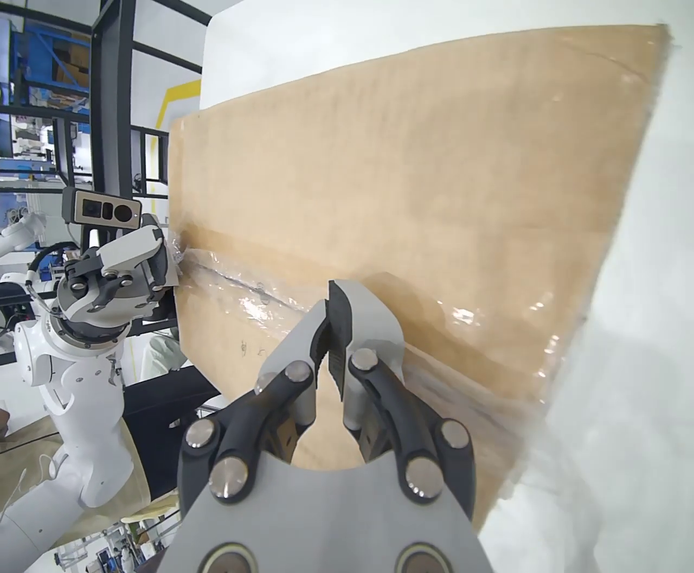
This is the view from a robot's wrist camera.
Q: Say the depth of point 218,438. A rough figure will do.
A: 3 inches.
Q: how far away is point 207,217 from the camera in this shot
A rough figure will do.
A: 8 inches.
Q: Roughly how much farther back than point 199,485 is point 542,549? A rough figure will do.
A: 7 inches.
Q: nearer the camera? point 377,504 or point 569,454
A: Point 377,504.
Q: Distance from point 377,504 to point 207,217? A rough figure will do.
A: 9 inches.
